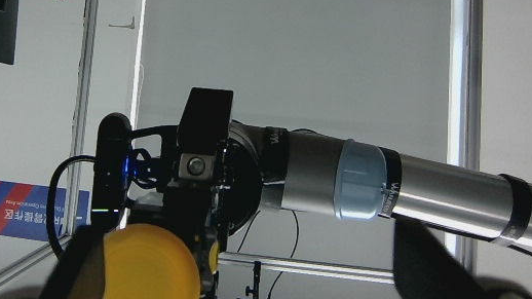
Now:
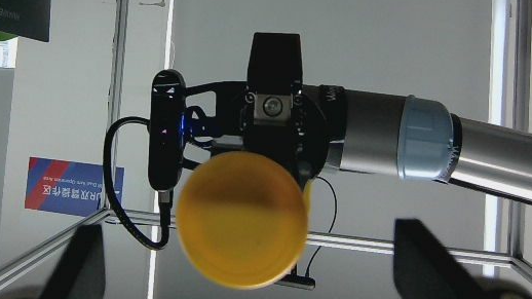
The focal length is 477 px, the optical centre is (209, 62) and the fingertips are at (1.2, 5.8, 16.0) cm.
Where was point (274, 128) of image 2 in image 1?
[193, 189]
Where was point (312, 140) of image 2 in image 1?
[245, 187]
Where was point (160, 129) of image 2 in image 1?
[105, 172]
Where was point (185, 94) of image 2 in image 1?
[131, 136]
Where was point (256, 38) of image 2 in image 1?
[191, 94]
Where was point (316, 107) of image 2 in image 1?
[251, 155]
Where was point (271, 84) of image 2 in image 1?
[200, 141]
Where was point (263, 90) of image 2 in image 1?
[190, 149]
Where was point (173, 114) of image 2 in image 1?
[117, 158]
